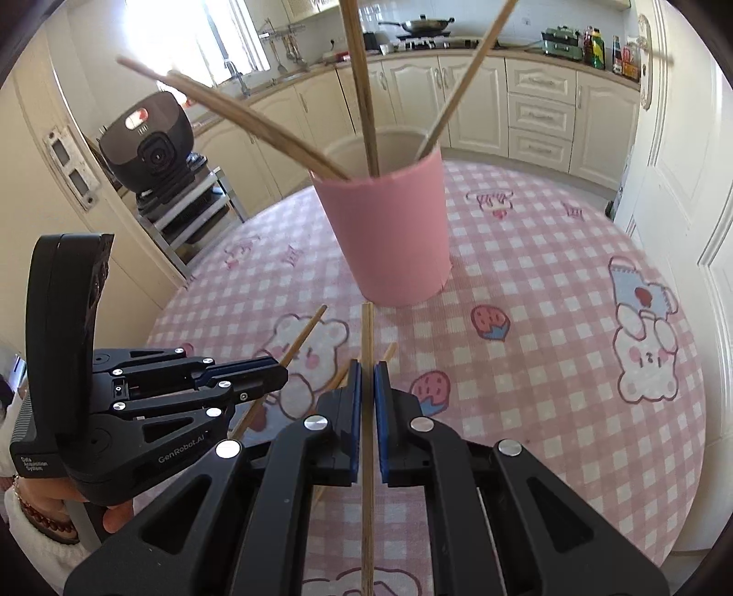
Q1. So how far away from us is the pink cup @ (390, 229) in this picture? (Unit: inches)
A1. 6.1 inches

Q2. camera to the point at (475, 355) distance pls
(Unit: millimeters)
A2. 173 millimeters

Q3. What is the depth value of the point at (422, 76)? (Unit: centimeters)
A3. 132.2 centimeters

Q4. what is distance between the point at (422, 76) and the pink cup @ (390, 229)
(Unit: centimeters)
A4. 179.8 centimeters

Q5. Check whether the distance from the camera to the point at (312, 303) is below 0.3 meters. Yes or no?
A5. yes

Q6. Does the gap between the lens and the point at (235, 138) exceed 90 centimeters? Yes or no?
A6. yes

